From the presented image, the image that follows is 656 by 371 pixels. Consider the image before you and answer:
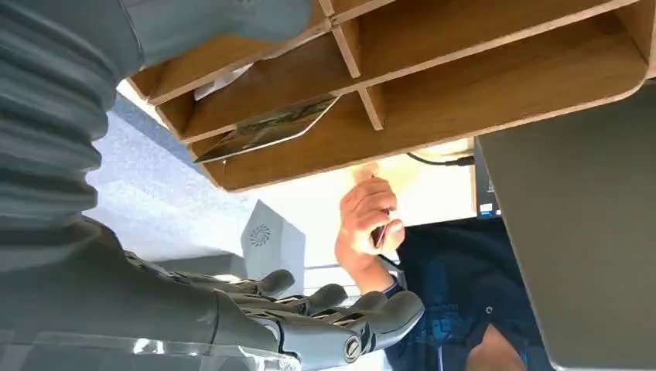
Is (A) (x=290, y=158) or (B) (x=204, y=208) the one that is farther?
(B) (x=204, y=208)

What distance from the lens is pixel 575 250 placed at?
18.2cm

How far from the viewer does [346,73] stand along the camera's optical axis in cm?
14.2

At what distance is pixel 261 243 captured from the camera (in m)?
1.337

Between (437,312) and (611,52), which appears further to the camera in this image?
(437,312)

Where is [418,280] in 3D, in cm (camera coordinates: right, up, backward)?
(19.6, -20.2, -73.2)

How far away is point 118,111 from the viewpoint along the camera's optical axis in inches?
60.63

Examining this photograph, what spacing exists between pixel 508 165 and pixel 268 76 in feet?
0.647

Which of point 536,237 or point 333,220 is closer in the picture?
point 536,237

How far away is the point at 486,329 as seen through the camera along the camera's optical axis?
0.647 metres

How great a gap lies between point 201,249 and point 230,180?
10.913 ft

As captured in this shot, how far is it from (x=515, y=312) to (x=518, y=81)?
651mm

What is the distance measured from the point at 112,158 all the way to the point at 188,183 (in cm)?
43.2

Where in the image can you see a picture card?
[266, 127]

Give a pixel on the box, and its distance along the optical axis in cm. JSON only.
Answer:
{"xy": [480, 93], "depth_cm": 14.0}

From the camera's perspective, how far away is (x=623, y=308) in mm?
151

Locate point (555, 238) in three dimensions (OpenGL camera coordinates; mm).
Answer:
(131, -29, -192)

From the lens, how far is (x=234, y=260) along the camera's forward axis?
314.9 centimetres

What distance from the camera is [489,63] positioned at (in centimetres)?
14.6
